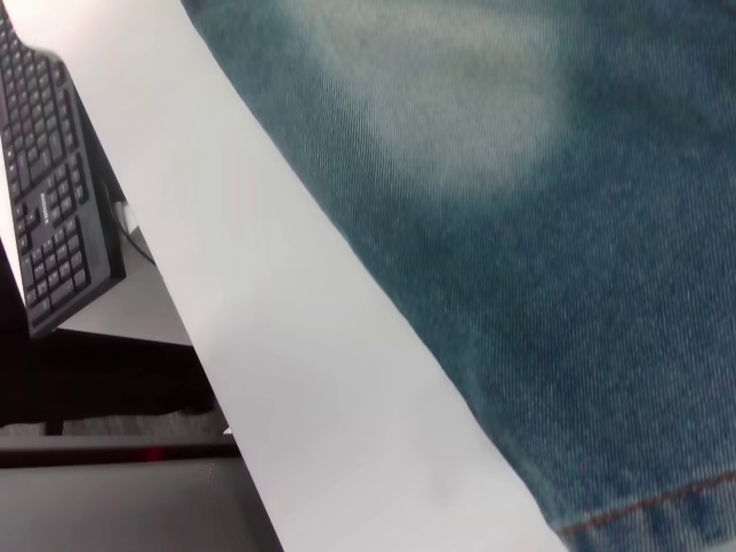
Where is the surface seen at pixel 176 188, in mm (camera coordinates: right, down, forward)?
(-92, -42, 323)

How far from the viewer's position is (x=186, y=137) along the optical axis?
1.067ft

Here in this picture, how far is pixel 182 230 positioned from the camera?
316mm

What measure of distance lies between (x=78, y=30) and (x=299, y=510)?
295mm

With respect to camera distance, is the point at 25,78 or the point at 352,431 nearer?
the point at 352,431

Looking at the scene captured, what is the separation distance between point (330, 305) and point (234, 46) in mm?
123

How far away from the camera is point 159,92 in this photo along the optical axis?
1.122ft

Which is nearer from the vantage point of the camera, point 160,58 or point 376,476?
point 376,476

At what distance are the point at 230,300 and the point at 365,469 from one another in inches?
3.73

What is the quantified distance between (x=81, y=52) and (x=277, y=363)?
0.757ft

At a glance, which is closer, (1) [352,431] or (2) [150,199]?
(1) [352,431]

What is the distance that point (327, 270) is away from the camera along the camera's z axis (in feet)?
0.874

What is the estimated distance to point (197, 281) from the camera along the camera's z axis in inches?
12.03

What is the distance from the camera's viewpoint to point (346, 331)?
0.842 ft

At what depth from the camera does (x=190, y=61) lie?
333mm

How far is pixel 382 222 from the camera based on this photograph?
0.799ft

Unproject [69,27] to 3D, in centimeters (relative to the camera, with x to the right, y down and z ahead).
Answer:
(-17.3, -14.2, 39.8)

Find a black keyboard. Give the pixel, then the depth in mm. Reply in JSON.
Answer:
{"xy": [52, 230], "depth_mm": 647}
